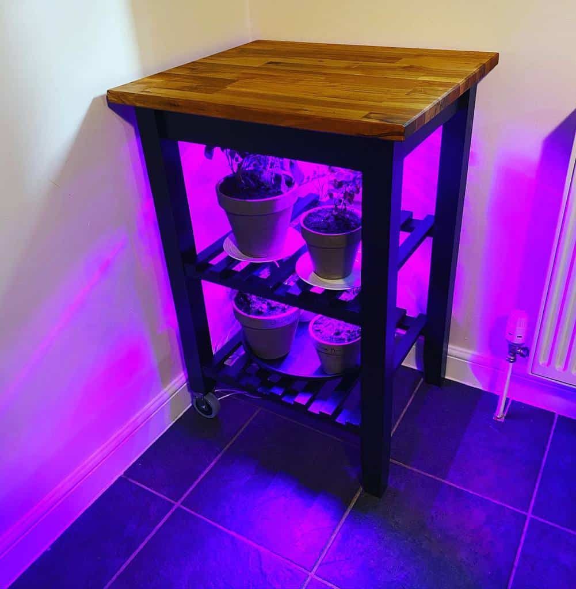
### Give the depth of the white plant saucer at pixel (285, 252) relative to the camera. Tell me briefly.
The depth of the white plant saucer at pixel (285, 252) is 2.06 meters.

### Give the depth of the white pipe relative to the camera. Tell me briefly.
The depth of the white pipe is 2.27 meters.

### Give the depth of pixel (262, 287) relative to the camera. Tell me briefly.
The depth of pixel (262, 287) is 2.01 meters.

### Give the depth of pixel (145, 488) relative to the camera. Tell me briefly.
The depth of pixel (145, 488) is 2.18 meters.

